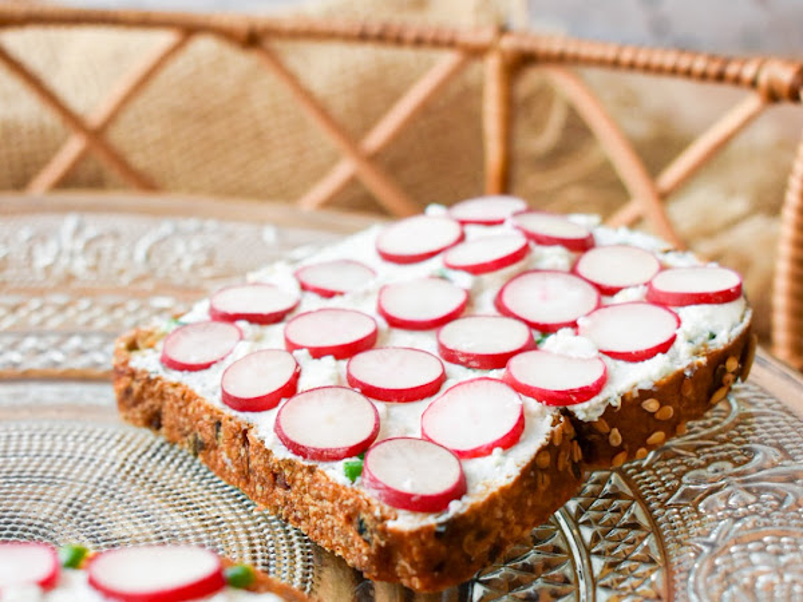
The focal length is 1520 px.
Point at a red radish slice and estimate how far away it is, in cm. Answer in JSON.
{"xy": [327, 423], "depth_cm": 33.9}
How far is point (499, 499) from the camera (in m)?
0.326
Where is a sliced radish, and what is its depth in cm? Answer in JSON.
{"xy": [414, 474], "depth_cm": 32.2}
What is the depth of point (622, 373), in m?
0.359
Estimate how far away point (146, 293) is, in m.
0.449
